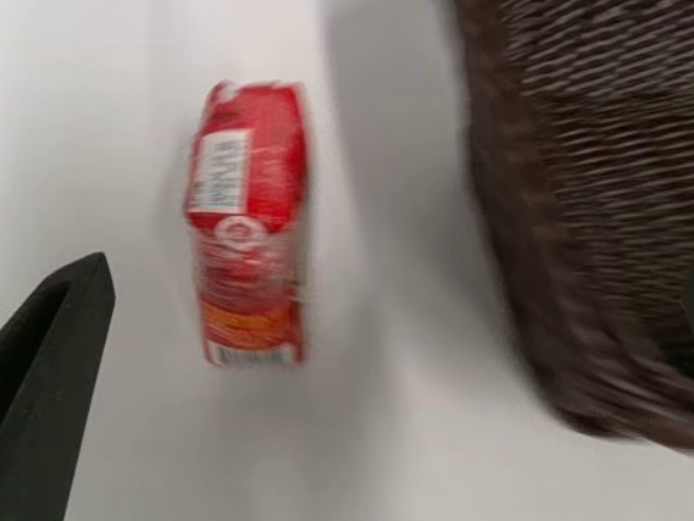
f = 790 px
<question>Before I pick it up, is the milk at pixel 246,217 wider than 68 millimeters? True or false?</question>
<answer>false</answer>
